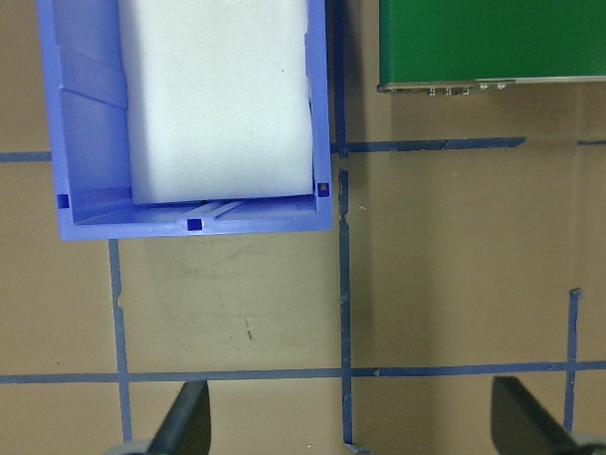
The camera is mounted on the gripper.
How far is the surface at [590, 135] from where the picture was taken? Measure in mm. -> ~453 mm.
What depth does the camera see the surface at [107, 277] at? Measure in mm. -> ~494 mm.
please estimate depth for the surface at [580, 177]
Measure in mm. -> ~459 mm.
the camera and the surface at [25, 401] less than 800 mm apart? Yes or no? -> Yes.
